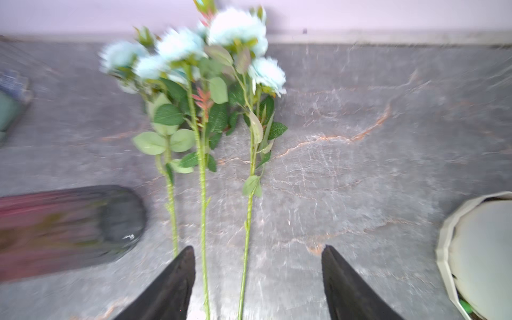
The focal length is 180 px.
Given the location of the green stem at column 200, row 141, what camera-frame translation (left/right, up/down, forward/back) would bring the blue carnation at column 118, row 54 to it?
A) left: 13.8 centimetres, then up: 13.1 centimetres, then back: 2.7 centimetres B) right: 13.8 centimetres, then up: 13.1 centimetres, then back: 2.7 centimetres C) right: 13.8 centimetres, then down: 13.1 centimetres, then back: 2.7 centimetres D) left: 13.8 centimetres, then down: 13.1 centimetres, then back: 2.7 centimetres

C

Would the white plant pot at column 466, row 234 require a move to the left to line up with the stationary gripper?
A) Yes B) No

A

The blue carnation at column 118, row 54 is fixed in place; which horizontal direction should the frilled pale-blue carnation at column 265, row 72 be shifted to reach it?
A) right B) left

B

